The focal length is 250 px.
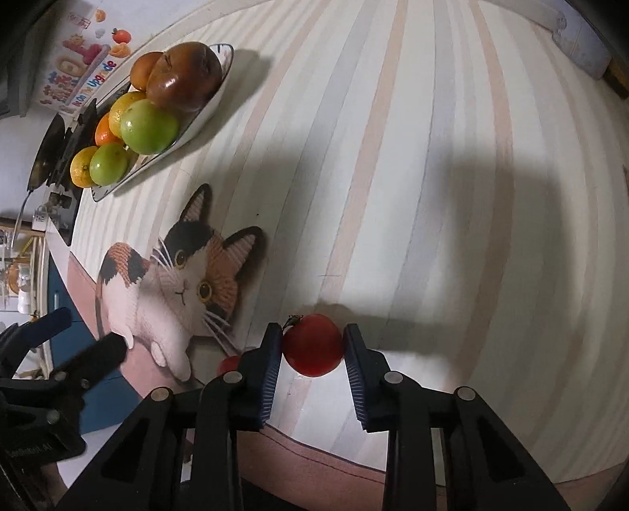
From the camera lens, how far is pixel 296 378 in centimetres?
13.6

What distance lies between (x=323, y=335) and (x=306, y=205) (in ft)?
0.252

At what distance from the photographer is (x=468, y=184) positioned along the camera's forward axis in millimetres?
116

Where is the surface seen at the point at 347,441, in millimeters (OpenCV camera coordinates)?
(21, 114, 119)

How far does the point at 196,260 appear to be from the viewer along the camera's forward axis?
0.567ft

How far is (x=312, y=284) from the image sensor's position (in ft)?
0.460

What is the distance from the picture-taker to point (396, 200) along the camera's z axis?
130 millimetres

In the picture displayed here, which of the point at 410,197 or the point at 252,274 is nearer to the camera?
the point at 410,197

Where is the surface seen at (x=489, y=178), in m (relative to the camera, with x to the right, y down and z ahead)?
(0.102, -0.047, 0.112)

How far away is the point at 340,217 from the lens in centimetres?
13.9

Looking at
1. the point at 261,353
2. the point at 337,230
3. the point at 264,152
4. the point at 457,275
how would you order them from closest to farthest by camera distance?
1. the point at 261,353
2. the point at 457,275
3. the point at 337,230
4. the point at 264,152

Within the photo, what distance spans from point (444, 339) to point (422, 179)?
8.9 centimetres

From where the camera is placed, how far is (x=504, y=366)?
0.096 meters

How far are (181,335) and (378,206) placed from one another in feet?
0.571

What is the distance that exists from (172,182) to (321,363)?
20.4 centimetres

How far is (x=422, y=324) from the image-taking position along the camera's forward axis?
11.7 centimetres

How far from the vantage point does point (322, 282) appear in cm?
13.8

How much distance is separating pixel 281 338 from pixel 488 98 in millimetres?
206

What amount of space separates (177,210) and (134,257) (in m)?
0.083

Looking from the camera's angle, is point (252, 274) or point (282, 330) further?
point (252, 274)

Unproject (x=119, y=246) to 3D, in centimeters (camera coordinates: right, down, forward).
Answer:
(-23.1, -1.4, 22.5)

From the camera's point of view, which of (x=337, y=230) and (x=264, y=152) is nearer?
(x=337, y=230)

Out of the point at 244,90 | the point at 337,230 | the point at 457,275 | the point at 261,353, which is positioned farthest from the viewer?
the point at 244,90
